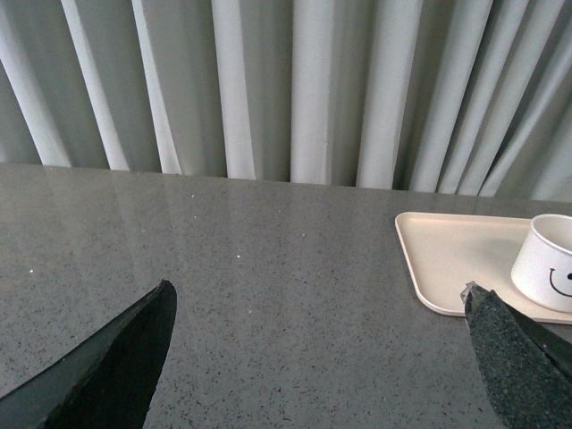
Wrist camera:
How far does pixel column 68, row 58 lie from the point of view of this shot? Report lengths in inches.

25.5 inches.

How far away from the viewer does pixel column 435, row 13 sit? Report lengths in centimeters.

54.8 centimeters.

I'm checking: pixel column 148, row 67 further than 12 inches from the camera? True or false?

True.

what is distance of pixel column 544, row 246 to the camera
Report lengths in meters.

0.391 meters.

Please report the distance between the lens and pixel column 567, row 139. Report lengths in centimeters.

60.9 centimeters.

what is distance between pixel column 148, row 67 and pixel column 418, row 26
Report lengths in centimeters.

43.2 centimeters.

